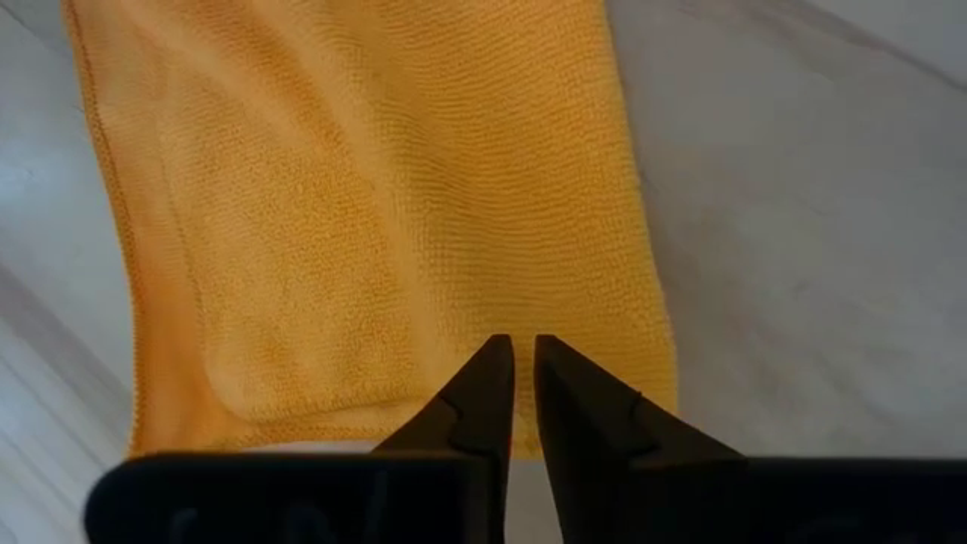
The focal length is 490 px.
jaw alignment to the orange-yellow towel located at <364, 150> (mm; count right and down as positive):
[-47, -41]
the orange-yellow towel located at <364, 150> camera depth (mm):
145
